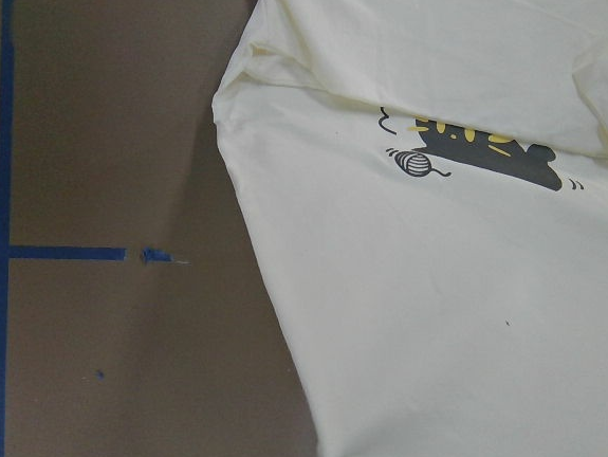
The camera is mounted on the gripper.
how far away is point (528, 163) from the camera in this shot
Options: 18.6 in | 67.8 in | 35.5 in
18.6 in
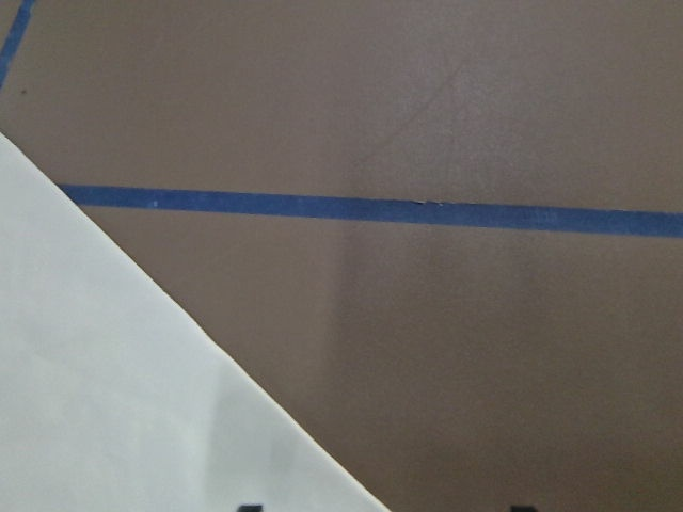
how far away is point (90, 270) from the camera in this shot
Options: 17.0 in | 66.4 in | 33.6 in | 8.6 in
8.6 in
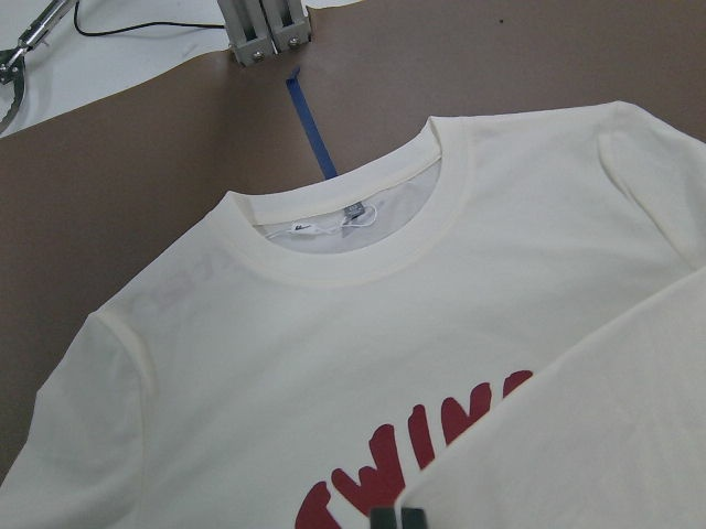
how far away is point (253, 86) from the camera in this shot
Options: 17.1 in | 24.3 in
17.1 in
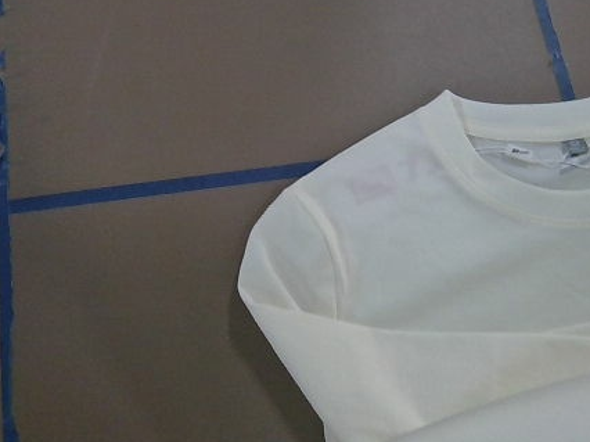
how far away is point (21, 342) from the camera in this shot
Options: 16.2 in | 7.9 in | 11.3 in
16.2 in
